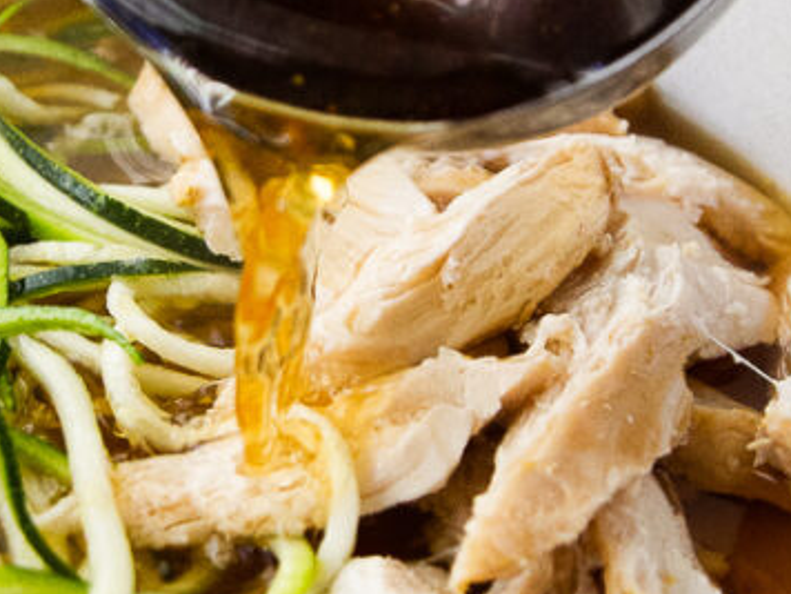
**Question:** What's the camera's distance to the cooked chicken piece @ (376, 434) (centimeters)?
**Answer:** 39.6 cm

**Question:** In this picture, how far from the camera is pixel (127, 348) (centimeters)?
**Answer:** 41.3 cm

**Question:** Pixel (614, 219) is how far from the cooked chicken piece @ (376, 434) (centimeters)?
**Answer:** 5.5 cm

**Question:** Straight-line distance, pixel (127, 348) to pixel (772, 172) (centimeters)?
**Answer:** 10.4 cm

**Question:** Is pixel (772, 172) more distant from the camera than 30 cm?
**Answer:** yes

